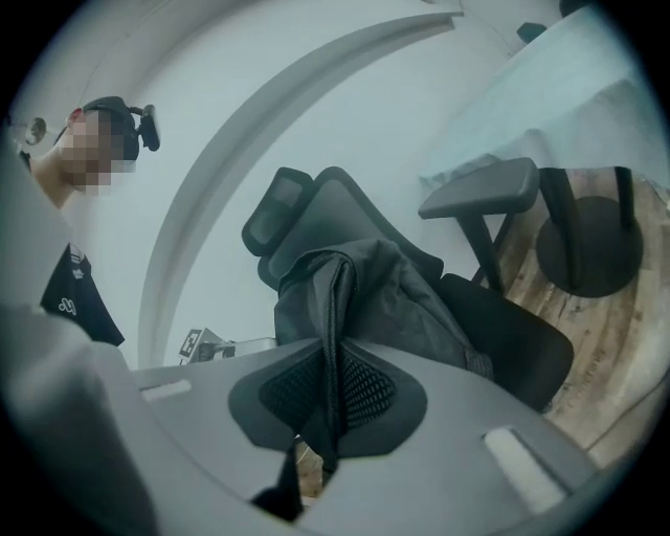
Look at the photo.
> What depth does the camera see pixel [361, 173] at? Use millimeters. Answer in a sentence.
Pixel [361, 173] sits 615 mm from the camera.
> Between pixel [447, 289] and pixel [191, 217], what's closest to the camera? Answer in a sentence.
Pixel [447, 289] and pixel [191, 217] differ in depth, and the closer of them is pixel [447, 289].
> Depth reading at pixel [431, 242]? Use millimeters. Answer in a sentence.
Pixel [431, 242] has a depth from the camera of 682 mm.
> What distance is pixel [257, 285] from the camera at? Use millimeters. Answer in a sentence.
From the lens, pixel [257, 285] is about 678 mm away.
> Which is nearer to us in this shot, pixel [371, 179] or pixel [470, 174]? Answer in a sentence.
Pixel [371, 179] and pixel [470, 174] differ in depth, and the closer of them is pixel [470, 174].
